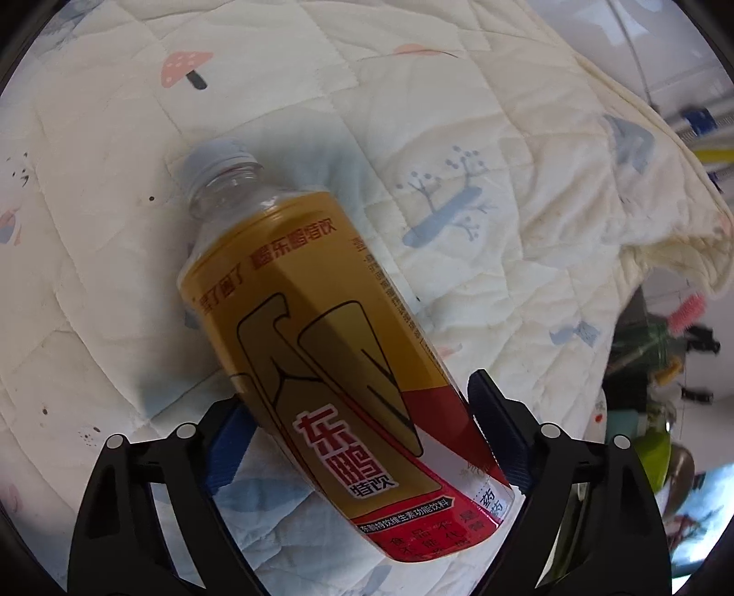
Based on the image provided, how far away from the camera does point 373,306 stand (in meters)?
0.082

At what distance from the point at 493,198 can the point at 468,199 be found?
0.016 m

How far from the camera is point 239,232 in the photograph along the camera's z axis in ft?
0.235

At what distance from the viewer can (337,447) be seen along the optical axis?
7.6 cm

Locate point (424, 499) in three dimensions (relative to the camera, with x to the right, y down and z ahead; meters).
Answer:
(0.018, 0.066, 0.074)

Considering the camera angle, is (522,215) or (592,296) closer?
(522,215)

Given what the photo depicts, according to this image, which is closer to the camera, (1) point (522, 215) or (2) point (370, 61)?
(2) point (370, 61)

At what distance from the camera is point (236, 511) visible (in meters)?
0.089

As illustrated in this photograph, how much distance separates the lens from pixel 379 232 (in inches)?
5.28

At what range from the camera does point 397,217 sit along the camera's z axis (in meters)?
0.132

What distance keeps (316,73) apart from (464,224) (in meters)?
0.107

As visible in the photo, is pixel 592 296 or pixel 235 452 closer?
pixel 235 452

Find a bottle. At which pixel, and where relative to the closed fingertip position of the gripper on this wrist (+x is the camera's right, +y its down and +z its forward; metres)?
(317, 330), offset (-0.014, -0.026, -0.055)

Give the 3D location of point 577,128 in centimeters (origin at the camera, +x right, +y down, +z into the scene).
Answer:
(12.2, -9.9, 10.9)

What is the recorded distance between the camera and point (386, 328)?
0.082 m

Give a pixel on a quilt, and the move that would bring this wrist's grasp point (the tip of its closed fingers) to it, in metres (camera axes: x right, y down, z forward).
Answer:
[505,138], offset (0.072, -0.118, -0.011)

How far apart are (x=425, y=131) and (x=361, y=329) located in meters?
0.100

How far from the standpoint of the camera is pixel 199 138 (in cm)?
9.1

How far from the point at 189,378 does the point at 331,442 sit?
67 mm
